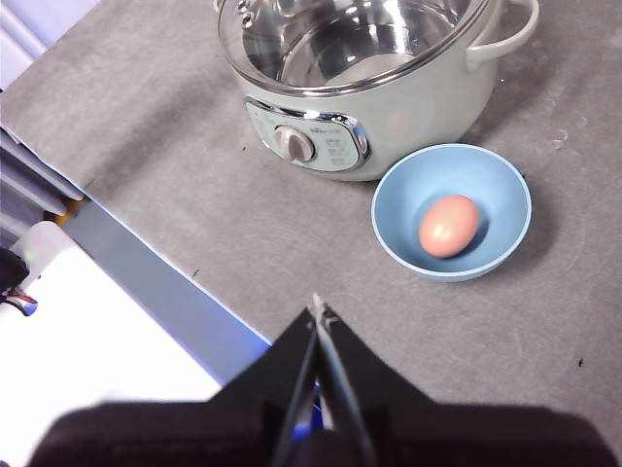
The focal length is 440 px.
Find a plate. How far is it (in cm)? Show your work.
Position in the image: (505, 185)
Edges: (383, 176), (519, 245)
Size in the image = sqrt((519 - 383)**2 + (245 - 176)**2) = 153 px
Actual size ~ 12.2 cm
Depth = focal length * actual size / size in the image = 440 * 12.2 / 153 = 35.1 cm
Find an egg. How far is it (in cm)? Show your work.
Position in the image: (450, 226)
Edges: (424, 251), (473, 202)
Size in the image = sqrt((473 - 424)**2 + (251 - 202)**2) = 69 px
Actual size ~ 5.7 cm
Depth = focal length * actual size / size in the image = 440 * 5.7 / 69 = 36.3 cm
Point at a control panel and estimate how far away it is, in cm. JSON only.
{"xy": [311, 144], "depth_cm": 37.8}
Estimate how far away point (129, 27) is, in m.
0.70
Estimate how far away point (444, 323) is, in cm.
36.1
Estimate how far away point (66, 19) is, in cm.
134.0
